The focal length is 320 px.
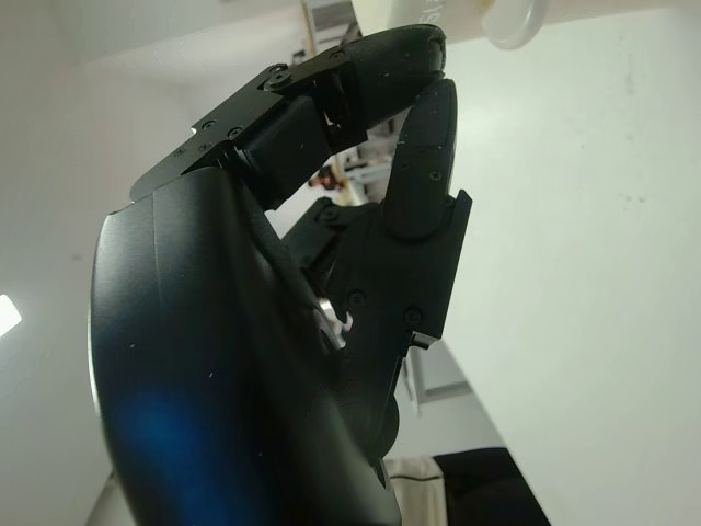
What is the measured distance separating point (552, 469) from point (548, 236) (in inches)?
13.34

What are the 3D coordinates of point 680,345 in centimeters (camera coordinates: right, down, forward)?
(22.9, 6.2, 21.3)

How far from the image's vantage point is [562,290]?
0.33m

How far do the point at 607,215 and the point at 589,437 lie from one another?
0.815ft

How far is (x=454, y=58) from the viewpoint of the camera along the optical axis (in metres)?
0.43

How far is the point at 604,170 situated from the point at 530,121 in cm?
9.5

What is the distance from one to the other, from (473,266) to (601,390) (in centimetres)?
25.9

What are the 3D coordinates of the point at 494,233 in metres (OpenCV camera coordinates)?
(0.205, -0.028, 0.438)

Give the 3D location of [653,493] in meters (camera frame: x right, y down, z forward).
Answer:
(0.261, 0.201, 0.259)

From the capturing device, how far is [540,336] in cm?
39.0

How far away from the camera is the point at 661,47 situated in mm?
179

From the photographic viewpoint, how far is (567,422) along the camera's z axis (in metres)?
0.38

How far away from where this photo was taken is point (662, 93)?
187 mm

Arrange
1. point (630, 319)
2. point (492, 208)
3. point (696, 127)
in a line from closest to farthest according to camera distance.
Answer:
point (696, 127), point (630, 319), point (492, 208)

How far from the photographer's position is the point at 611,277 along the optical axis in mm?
260

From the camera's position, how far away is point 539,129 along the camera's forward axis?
0.989 feet

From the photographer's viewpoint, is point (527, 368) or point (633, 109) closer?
point (633, 109)

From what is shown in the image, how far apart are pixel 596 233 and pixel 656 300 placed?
0.07 meters

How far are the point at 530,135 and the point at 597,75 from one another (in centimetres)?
9.0

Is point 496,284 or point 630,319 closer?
point 630,319

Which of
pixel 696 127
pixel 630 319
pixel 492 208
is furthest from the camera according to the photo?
pixel 492 208

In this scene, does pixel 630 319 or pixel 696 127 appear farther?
pixel 630 319

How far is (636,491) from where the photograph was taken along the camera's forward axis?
281mm
